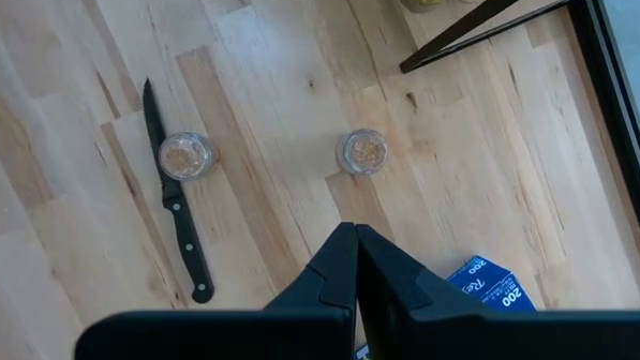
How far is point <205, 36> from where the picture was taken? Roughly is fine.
The depth is 32 centimetres.
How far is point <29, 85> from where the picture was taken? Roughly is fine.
The depth is 31 centimetres.
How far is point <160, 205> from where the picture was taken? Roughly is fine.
The depth is 33 centimetres.
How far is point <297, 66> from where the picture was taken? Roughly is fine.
The depth is 34 centimetres.
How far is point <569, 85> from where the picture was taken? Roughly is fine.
The depth is 38 centimetres.
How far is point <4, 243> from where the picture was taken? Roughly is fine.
The depth is 31 centimetres.
